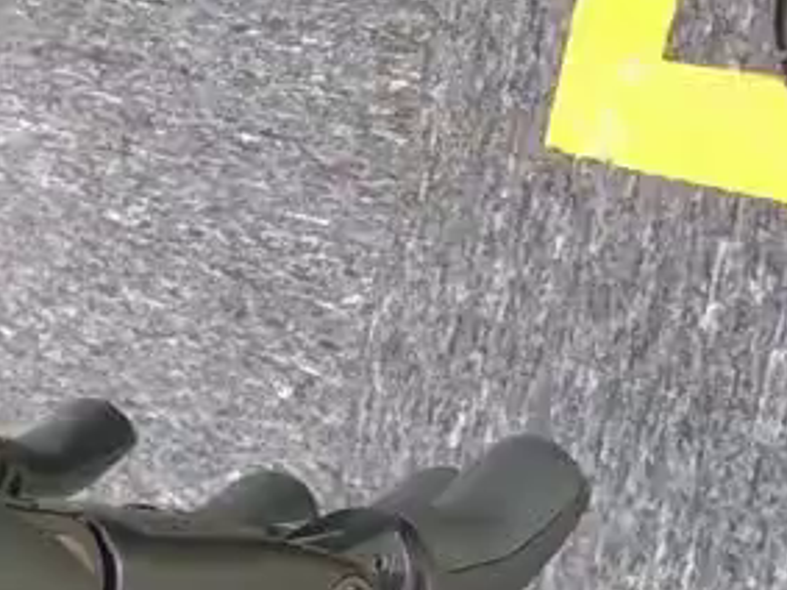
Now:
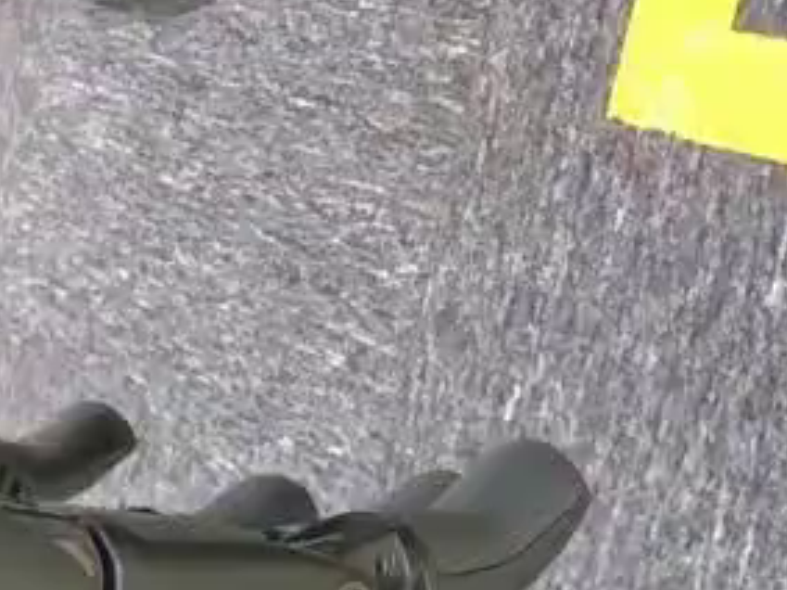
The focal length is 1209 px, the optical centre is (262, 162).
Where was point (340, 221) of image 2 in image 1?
[286, 254]
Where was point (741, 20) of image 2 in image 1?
[671, 50]
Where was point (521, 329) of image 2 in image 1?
[465, 356]
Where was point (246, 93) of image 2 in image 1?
[191, 129]
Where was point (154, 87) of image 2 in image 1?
[100, 124]
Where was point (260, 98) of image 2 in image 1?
[205, 134]
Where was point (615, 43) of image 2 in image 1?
[552, 74]
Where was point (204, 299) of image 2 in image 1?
[151, 334]
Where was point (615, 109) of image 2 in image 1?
[553, 139]
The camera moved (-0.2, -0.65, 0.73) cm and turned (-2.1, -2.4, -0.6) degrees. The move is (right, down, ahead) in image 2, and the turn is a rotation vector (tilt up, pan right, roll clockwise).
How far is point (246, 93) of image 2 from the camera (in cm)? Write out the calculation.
Same point in image 1: (191, 129)
Lens distortion: small
With the camera's turn undone = (191, 129) rotated by (2.1, 2.4, 0.6) degrees = (242, 84)
Parallax in y = 84 - 93 = -9 px, too small to triangulate
Estimated depth ≈ 87.0 cm
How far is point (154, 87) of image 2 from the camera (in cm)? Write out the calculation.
Same point in image 1: (100, 124)
Lens distortion: small
With the camera's turn undone = (100, 124) rotated by (2.1, 2.4, 0.6) degrees = (152, 78)
Parallax in y = 78 - 87 = -9 px, too small to triangulate
Estimated depth ≈ 95.9 cm
